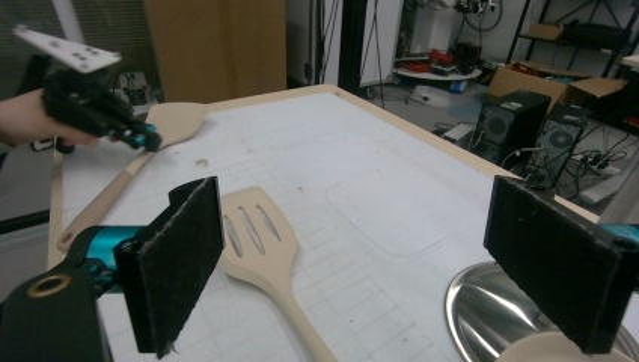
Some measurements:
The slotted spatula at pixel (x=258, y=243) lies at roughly 307 millimetres from the camera.
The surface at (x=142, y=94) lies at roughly 2038 millimetres from the camera.
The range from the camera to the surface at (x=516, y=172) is 1622 millimetres.
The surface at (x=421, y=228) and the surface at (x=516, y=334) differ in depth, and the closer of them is the surface at (x=516, y=334).
